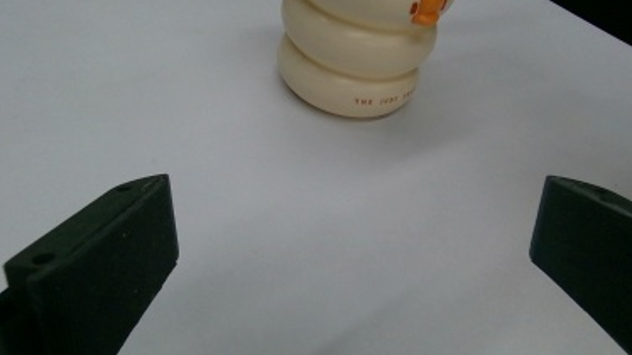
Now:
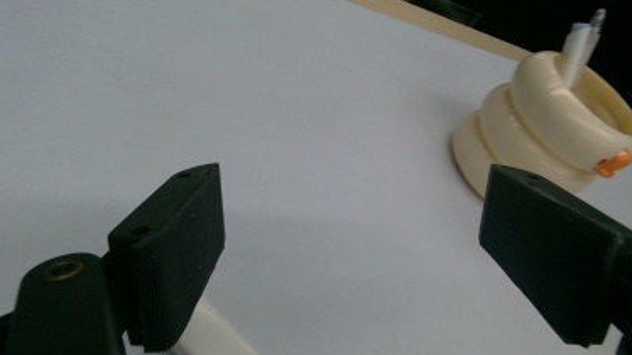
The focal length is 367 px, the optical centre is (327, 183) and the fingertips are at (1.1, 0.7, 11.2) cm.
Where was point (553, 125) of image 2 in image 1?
out of view
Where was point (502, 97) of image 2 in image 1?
out of view
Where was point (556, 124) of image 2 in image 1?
out of view
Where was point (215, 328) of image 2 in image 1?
out of view
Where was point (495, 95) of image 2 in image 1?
[289, 2]
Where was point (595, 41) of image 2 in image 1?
out of view
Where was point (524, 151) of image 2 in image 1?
[345, 41]
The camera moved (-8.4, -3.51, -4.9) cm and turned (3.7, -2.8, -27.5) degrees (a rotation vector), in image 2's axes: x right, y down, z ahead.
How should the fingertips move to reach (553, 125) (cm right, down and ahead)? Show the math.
Match in image 1: out of view, so can't triangulate
Depth: about 23.9 cm
Right of the camera: about 14.9 cm
Down from the camera: about -3.8 cm
Offset = (right, down, depth) - fingertips = (14.9, -3.8, 23.9) - (1.1, 0.7, 11.2) = (13.8, -4.5, 12.7) cm
If I closed now, would that point be between the fingertips? no
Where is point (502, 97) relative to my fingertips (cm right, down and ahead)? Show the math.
Match in image 1: out of view, so can't triangulate
Depth: about 27.2 cm
Right of the camera = (x - centre x) * depth / focal length = (502 - 327) * 27.2 / 367 = 13.0 cm
Down from the camera = (y - centre y) * depth / focal length = (97 - 183) * 27.2 / 367 = -6.4 cm
Offset = (right, down, depth) - fingertips = (13.0, -6.4, 27.2) - (1.1, 0.7, 11.2) = (11.9, -7.1, 16.0) cm
If I closed now, would that point be between the fingertips? no
